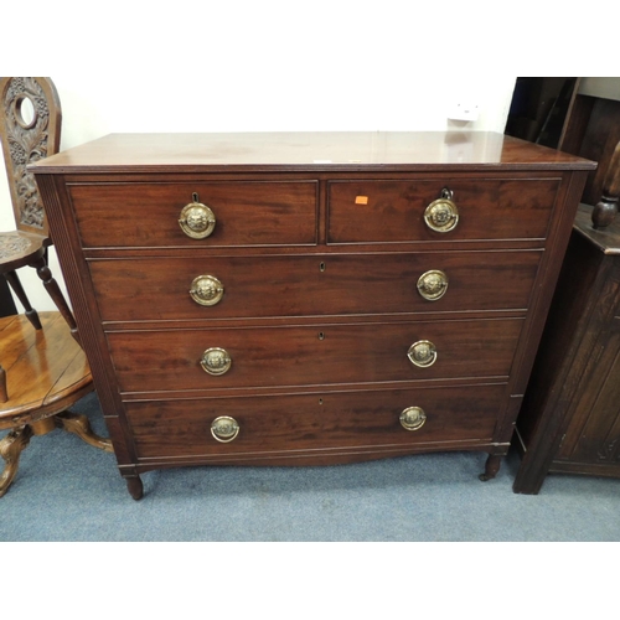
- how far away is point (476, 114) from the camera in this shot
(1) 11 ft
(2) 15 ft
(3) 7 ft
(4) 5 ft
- 4
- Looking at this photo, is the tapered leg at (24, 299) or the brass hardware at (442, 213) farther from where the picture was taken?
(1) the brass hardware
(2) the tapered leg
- 2
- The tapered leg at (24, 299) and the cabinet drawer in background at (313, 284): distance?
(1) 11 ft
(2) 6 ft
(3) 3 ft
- 3
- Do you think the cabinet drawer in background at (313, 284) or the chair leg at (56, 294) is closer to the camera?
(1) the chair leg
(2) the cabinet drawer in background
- 2
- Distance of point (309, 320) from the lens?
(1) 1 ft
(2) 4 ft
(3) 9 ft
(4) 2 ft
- 2
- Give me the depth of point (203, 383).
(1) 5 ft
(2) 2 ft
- 1
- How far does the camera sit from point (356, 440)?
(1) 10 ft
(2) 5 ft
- 2
